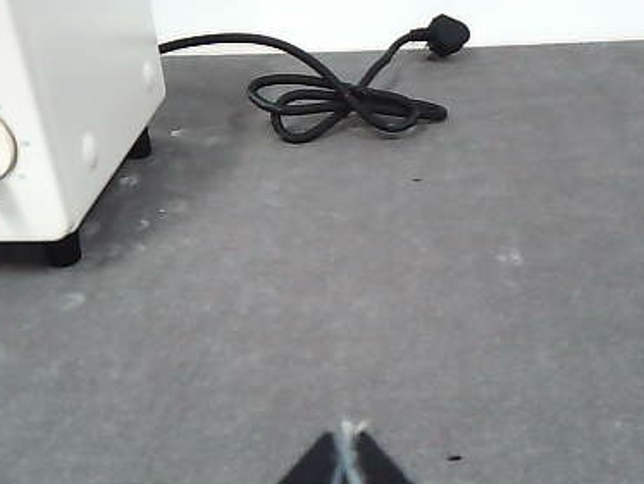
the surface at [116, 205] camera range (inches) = 19.2
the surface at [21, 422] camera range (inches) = 12.4
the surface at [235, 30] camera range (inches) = 29.8
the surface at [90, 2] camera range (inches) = 16.7
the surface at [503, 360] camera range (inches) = 13.2
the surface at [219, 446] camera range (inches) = 11.7
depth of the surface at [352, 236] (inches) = 17.3
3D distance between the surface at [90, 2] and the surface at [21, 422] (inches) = 8.9
